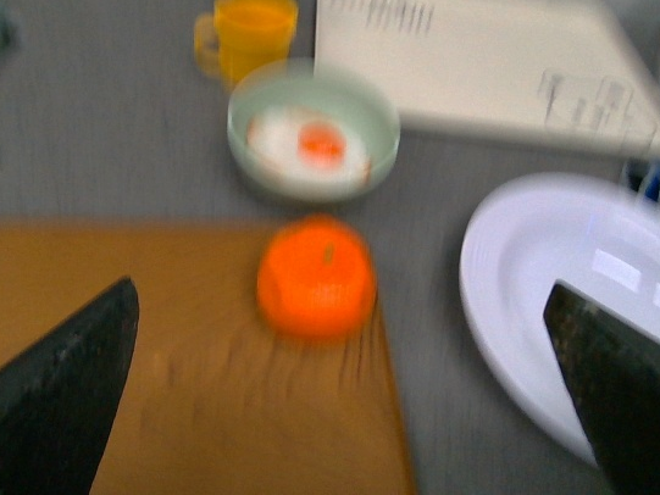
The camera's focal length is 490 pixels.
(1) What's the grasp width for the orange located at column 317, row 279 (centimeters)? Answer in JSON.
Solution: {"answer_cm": 7.1}
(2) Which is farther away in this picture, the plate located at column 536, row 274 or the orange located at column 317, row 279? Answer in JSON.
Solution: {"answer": "plate"}
